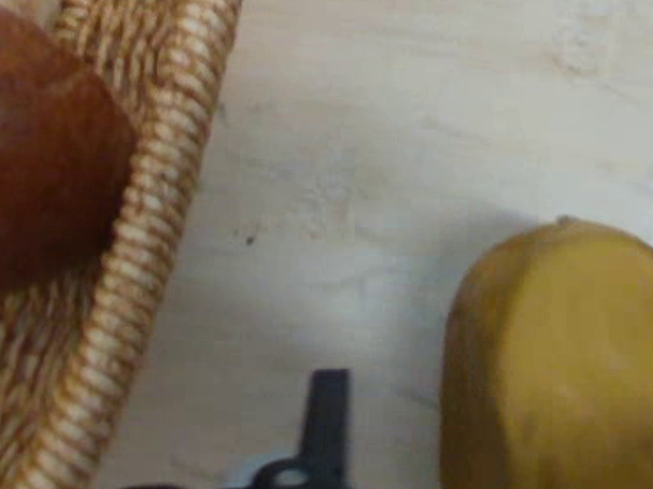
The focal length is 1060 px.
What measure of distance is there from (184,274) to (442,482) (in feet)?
0.231

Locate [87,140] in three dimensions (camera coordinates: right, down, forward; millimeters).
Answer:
(-41, -18, 188)

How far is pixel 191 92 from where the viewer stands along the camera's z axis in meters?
0.176

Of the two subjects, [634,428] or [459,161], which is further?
[459,161]

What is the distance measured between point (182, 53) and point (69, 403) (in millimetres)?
58

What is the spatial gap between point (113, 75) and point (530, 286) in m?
0.107

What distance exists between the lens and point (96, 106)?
0.190m

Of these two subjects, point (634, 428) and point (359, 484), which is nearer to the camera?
point (634, 428)

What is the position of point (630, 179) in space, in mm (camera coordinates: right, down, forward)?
(67, -14, 234)

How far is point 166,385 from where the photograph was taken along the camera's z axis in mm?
226

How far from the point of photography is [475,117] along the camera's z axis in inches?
9.38

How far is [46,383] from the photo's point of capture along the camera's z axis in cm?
22.3

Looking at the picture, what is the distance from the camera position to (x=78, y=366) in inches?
6.62

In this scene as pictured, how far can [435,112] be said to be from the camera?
0.784 ft

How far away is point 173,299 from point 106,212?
39 millimetres

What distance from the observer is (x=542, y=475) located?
17.5 centimetres

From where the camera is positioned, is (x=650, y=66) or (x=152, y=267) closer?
(x=152, y=267)

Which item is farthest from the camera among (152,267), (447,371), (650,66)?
(650,66)

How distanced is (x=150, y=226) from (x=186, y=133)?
0.016m

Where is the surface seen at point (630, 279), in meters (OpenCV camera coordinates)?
(0.055, 0.006, 0.191)

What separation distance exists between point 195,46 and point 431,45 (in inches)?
3.21

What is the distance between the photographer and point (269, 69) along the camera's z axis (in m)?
0.242

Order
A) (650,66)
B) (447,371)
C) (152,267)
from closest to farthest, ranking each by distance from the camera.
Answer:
(152,267), (447,371), (650,66)
